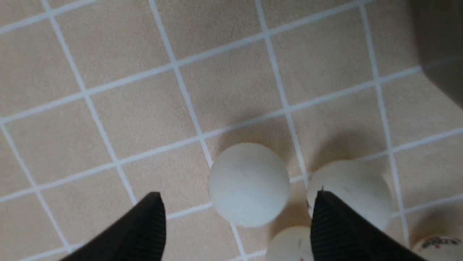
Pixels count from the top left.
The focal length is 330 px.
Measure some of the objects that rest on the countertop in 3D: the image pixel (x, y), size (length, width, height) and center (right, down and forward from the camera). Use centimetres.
white round ball: [249, 183], [3.6, 3.4, 3.3], [0.8, 2.3, 16.0] cm

